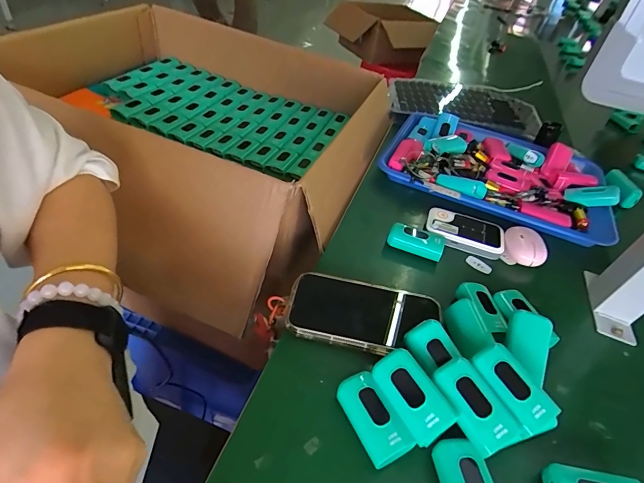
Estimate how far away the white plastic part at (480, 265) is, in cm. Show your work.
Edges: (466, 258), (491, 272)
Physical size ~ 3.5 cm
Size in the image = sqrt((491 - 466)**2 + (272 - 258)**2) = 29 px
Focal length ~ 380 px
Depth = focal length * physical size / size in the image = 380 * 3.5 / 29 = 45.9 cm
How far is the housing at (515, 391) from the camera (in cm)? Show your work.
Edges: (489, 346), (548, 431)
Physical size ~ 8.1 cm
Size in the image = sqrt((548 - 489)**2 + (431 - 346)**2) = 103 px
Depth = focal length * physical size / size in the image = 380 * 8.1 / 103 = 29.9 cm
